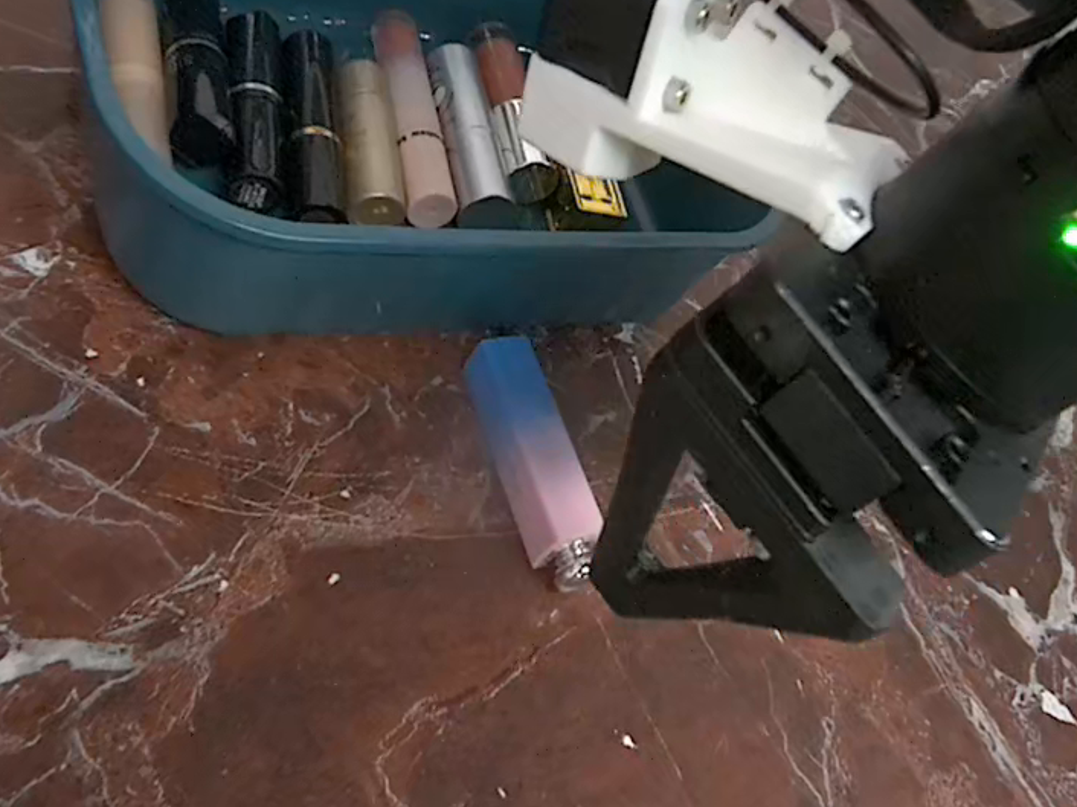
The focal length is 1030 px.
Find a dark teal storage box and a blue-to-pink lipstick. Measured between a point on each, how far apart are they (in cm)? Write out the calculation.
Dark teal storage box: at (388, 284), depth ≈ 30.4 cm
Blue-to-pink lipstick: at (533, 459), depth ≈ 32.2 cm
Gap in the image plane ≈ 6.7 cm
Depth gap = 32.2 − 30.4 = 1.8 cm
Total distance = √(gap in the image plane² + depth gap²) = √(6.7² + 1.8²) = 6.9 cm
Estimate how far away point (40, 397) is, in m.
0.28
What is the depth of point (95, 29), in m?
0.27
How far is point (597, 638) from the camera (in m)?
0.32
